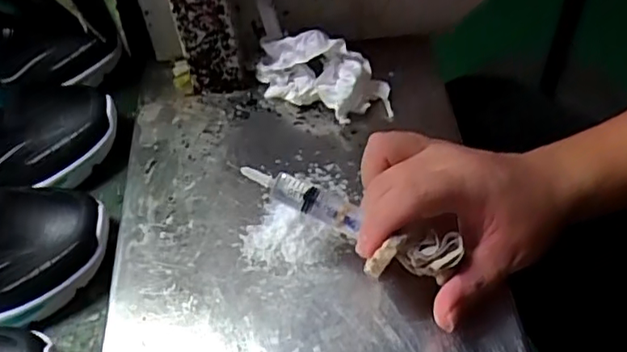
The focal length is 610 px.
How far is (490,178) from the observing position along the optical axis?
331mm

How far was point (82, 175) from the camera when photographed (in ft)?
1.506

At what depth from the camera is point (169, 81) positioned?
0.486m

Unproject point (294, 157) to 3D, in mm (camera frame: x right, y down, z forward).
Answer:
(-13, -13, 424)

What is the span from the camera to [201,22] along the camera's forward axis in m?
0.427

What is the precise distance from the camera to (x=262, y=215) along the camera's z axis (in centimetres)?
39.7

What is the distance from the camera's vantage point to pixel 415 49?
1.607ft

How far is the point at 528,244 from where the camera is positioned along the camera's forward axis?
1.090ft

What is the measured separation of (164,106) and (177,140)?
1.56 inches

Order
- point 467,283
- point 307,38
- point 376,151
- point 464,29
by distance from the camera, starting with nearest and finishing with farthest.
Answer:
point 467,283 → point 376,151 → point 307,38 → point 464,29

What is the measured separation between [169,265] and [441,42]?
0.913ft

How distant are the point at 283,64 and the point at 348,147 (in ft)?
0.262

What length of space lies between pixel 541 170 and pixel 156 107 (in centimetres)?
28.2

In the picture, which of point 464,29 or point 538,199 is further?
point 464,29

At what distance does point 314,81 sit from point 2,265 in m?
0.241

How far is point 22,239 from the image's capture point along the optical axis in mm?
377

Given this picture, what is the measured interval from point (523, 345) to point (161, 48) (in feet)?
1.125

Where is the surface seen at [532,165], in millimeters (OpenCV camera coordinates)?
(128, -6, 355)

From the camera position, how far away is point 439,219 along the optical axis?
0.324 metres

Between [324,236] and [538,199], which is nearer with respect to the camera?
[538,199]

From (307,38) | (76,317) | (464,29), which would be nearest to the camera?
(76,317)

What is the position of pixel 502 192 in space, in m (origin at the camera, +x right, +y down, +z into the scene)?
(0.099, 0.009, 0.319)

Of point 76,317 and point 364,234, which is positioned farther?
point 76,317
